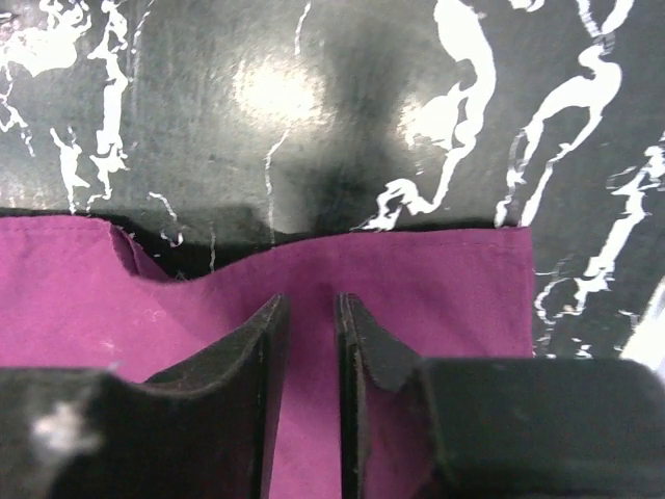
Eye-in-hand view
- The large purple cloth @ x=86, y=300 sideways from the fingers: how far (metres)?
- With respect to the gripper tips, the lateral displacement of the large purple cloth @ x=86, y=300 is 0.095 m left.
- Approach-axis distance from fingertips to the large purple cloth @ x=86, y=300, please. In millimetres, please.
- To be level with the large purple cloth @ x=86, y=300, the gripper must still advance 12 mm.
